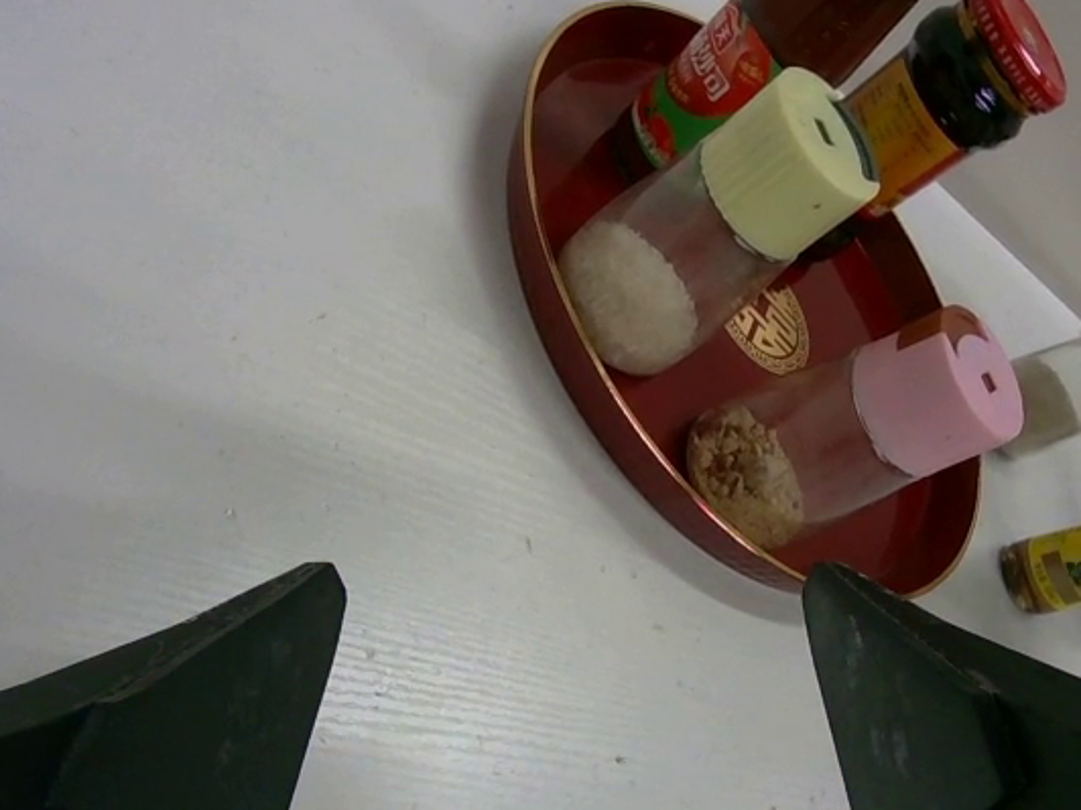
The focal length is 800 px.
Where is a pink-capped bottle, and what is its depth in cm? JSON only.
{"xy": [838, 435], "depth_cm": 26.5}
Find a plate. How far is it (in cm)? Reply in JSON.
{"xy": [850, 299], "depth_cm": 45.0}
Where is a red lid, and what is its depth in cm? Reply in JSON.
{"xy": [1037, 53], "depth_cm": 32.8}
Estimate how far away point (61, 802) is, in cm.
7.4
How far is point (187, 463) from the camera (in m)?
0.198
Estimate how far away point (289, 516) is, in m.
0.210
